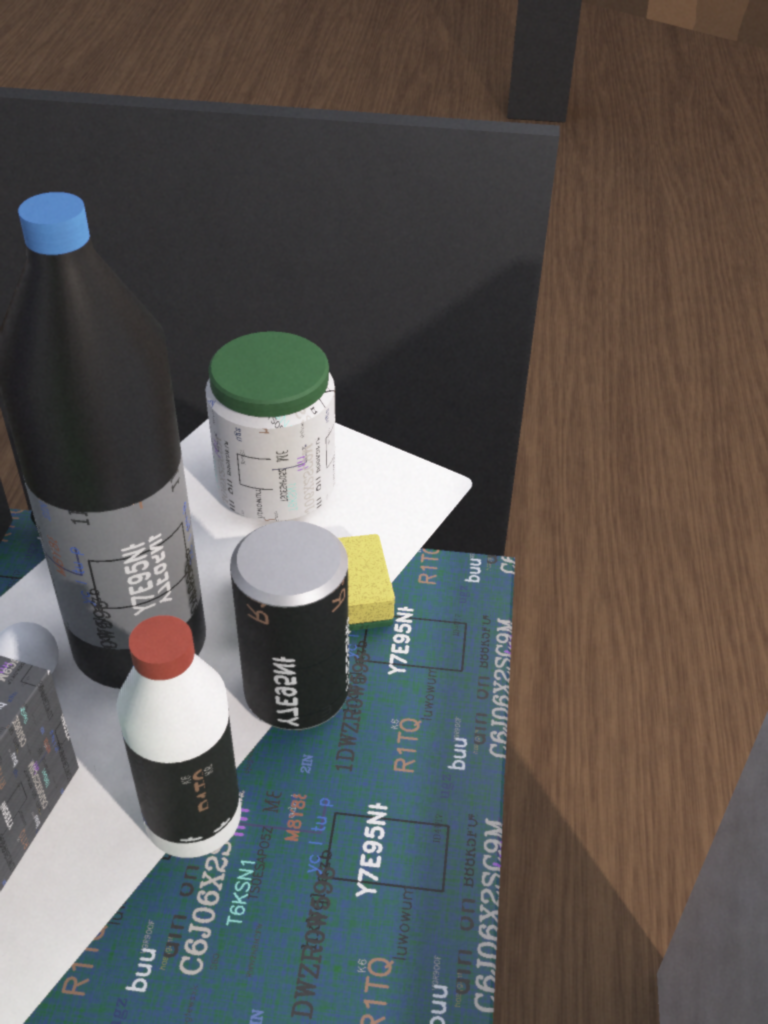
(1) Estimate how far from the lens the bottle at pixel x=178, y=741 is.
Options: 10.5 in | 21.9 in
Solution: 21.9 in
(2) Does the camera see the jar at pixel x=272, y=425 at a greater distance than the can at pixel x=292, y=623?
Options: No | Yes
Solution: Yes
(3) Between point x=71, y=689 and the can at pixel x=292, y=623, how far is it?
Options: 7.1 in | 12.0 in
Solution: 7.1 in
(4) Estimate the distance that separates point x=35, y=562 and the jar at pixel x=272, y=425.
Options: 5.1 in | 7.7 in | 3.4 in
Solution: 7.7 in
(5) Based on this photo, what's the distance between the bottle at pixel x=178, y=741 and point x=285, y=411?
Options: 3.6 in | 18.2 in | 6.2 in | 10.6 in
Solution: 10.6 in
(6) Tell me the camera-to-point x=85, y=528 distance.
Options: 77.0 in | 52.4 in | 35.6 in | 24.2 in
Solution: 24.2 in
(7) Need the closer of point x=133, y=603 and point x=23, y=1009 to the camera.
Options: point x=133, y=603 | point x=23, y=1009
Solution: point x=23, y=1009
